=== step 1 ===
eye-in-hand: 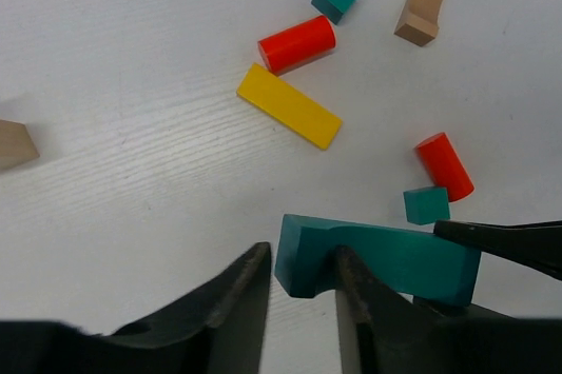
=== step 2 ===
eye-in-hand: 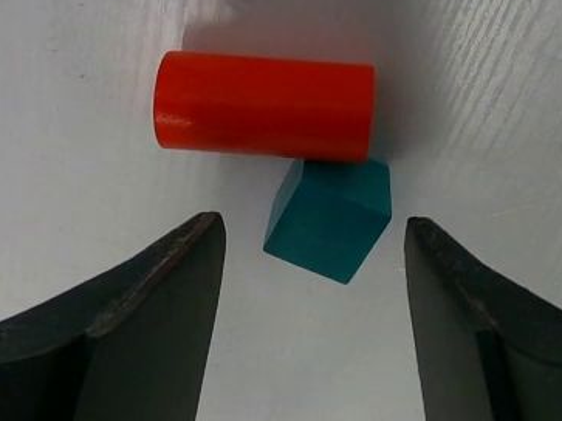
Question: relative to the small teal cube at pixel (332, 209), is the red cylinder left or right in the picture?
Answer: Left.

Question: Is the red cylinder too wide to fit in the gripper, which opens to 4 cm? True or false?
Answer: False.

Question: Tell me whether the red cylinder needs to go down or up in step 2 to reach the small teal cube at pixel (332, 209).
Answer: Down.

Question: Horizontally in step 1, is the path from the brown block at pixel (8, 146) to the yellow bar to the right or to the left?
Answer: Right.

